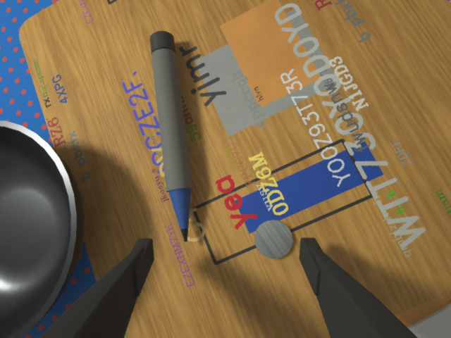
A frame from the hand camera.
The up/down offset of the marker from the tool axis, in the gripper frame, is 5 centimetres up.
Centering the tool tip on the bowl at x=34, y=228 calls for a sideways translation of 11 centimetres left.
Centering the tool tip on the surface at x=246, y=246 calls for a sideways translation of 1 centimetre right.
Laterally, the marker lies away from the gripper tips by 3 centimetres left.
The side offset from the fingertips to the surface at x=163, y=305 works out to 3 centimetres left.
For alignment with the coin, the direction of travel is right.
